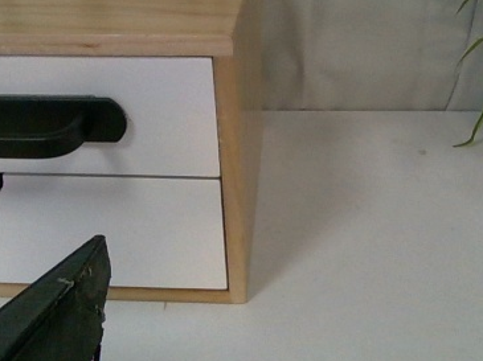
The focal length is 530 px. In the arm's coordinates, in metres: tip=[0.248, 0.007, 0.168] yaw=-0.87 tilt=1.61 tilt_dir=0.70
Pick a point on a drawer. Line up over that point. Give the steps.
Drawer: pixel (167, 94)
Spot straight below the gripper: below the picture
Gap right in the picture ≈ -0.068 m
Gap up in the picture ≈ 0.194 m
Picture right, in the arm's axes = (cos(yaw), sin(yaw)) = (cos(-0.87), sin(-0.87)) = (0.645, -0.764)
Picture up, in the arm's axes = (-sin(yaw), cos(yaw)) = (0.764, 0.645)
Move = gap right · picture right + gap up · picture up = -0.068 · (0.645, -0.764) + 0.194 · (0.764, 0.645) = (0.104, 0.177) m
New position = tip + move = (0.248, 0.007) + (0.104, 0.177) = (0.352, 0.184) m
Length of the move = √(0.104² + 0.177²) = 0.205 m
Already lined up (within 0.02 m)? 0.205 ≥ 0.02, so no
